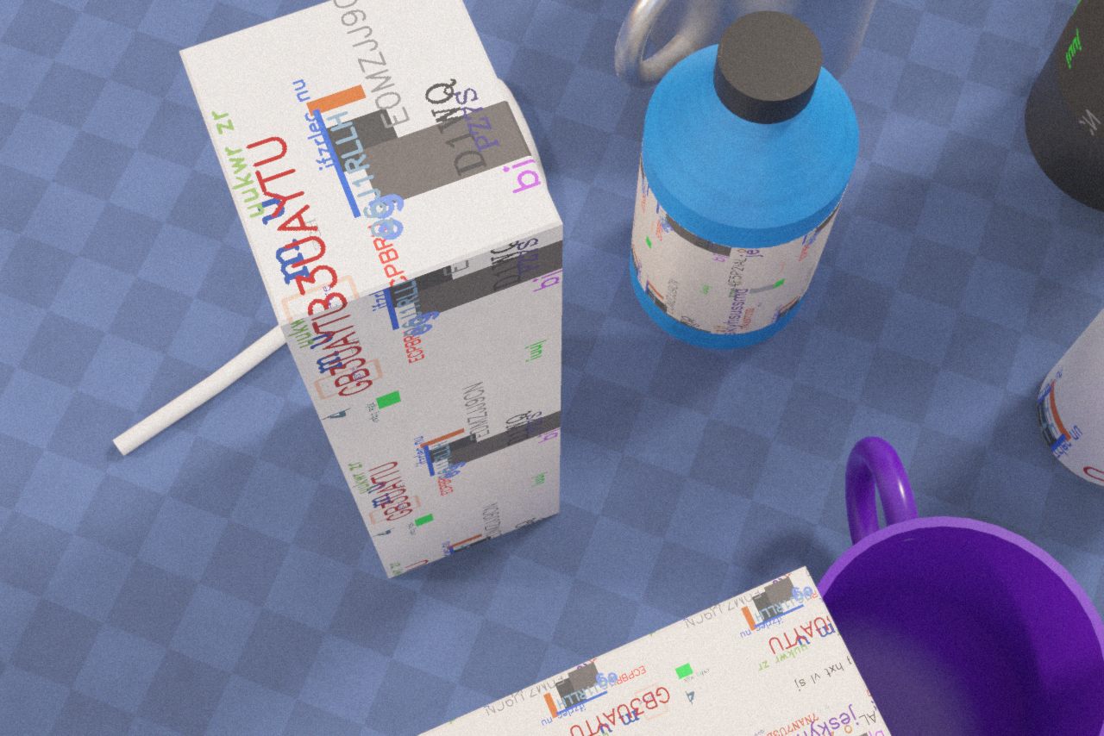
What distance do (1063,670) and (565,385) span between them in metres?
0.195

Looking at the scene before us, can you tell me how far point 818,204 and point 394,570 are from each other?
0.615 ft

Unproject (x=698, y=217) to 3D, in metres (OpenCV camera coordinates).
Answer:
(0.045, -0.046, 0.472)

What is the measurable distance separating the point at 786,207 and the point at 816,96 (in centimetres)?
3.4

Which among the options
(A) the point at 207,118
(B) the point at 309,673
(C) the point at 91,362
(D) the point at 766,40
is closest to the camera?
(A) the point at 207,118

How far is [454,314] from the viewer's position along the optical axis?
0.348 meters

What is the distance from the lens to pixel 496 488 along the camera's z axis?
1.582 feet

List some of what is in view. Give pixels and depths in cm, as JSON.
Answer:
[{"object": "mug", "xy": [959, 618], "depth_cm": 52.1}, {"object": "box", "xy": [400, 259], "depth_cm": 32.3}]

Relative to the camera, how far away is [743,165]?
1.498ft

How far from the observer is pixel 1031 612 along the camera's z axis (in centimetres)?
47.7

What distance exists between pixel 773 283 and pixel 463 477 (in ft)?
0.418

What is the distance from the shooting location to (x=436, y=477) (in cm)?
44.9

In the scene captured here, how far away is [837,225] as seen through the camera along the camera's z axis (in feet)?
1.898

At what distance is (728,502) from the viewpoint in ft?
1.770

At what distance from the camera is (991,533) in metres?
0.449

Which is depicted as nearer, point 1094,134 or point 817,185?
point 817,185

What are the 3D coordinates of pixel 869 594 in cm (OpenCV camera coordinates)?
(10.8, 7.7, 52.4)

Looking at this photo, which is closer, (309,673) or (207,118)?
(207,118)
